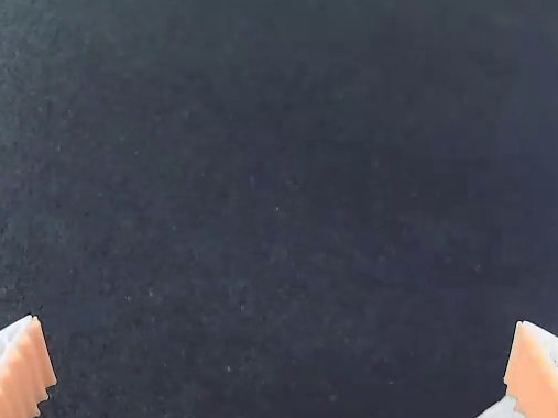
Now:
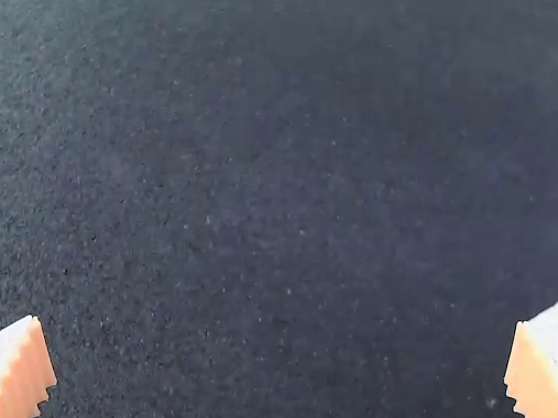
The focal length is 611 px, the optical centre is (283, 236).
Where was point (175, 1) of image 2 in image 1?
[125, 44]
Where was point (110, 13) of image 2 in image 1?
[60, 56]
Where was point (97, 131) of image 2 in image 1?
[42, 191]
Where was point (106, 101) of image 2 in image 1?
[51, 158]
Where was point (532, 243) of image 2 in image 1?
[475, 315]
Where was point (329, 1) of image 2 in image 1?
[283, 46]
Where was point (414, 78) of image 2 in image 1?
[365, 135]
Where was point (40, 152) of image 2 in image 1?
out of view
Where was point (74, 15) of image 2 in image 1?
[24, 57]
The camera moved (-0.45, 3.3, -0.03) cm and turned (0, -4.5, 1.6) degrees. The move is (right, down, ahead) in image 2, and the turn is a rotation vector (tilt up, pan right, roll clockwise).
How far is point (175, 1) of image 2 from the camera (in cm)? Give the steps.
In image 1: (125, 44)
Lens distortion: too large to triangulate
Estimated depth ≈ 35.6 cm
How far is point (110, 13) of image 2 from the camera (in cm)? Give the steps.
In image 1: (60, 56)
Lens distortion: too large to triangulate
Estimated depth ≈ 34.2 cm
